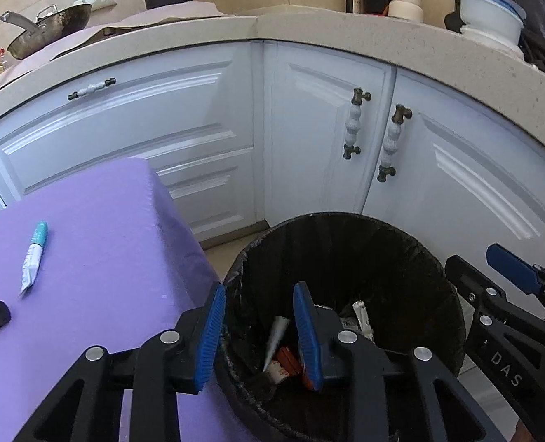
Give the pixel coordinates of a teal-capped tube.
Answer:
[33,255]

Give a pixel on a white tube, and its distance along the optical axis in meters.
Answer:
[276,342], 0.324 meters

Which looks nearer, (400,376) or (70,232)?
(400,376)

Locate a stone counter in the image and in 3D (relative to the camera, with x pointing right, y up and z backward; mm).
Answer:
[383, 31], at (137, 231, -224)

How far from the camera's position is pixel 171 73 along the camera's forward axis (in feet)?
1.56

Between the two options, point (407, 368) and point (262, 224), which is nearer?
point (407, 368)

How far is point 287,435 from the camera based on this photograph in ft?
0.47

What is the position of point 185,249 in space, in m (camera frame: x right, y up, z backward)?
(-0.113, -0.037, -0.318)

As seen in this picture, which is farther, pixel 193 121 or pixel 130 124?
pixel 193 121

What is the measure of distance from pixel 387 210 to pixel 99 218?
0.39m

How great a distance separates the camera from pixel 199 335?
78 millimetres

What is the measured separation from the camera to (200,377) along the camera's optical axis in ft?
0.21

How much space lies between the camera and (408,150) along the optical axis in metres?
0.30

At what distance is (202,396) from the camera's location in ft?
0.35

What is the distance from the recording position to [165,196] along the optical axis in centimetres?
28.5

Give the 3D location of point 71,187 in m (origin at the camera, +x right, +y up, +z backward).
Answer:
(-0.249, 0.044, -0.242)

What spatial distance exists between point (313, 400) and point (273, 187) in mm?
593

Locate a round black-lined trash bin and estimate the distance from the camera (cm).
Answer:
(436, 286), 26.2 cm

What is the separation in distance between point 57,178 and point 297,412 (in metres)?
0.72

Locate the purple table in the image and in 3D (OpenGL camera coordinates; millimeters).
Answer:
(94, 274), at (-136, -40, -158)

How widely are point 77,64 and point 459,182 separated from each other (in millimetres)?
694

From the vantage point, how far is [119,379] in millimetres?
59
